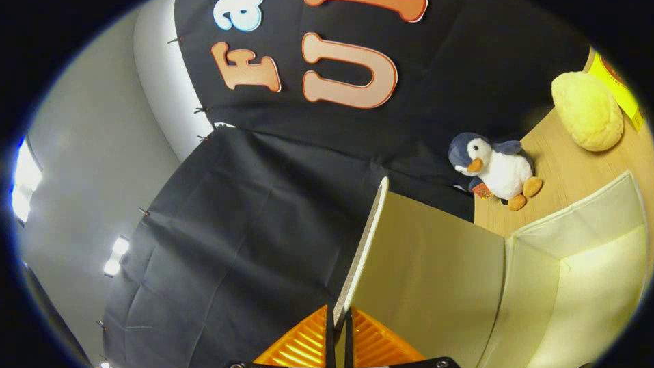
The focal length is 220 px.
Q1. What's the depth of the black cloth wall at pixel (251, 233) in this frame? Use centimetres.
A1. The range from the camera to the black cloth wall at pixel (251, 233) is 79.2 cm.

Q2. Check which of the surface at (292, 81) and the surface at (485, 216) is farther from the camera.
A2. Given the surface at (292, 81) and the surface at (485, 216), the farther one from the lens is the surface at (292, 81).

Q3. How much distance separates the camera from the surface at (164, 146)? Use centimetres.
A3. Relative to the camera, the surface at (164, 146) sits at a depth of 163.7 cm.

Q4. What's the camera's distance to the surface at (169, 275)? Use centimetres.
A4. The depth of the surface at (169, 275) is 65.7 cm.

Q5. Is the surface at (495, 95) set back farther from the camera than the surface at (193, 94)?
A5. No.

Q6. Checking: how far is the surface at (315, 228) from my camera right now? Use centimetres.
A6. The camera is separated from the surface at (315, 228) by 81.7 cm.

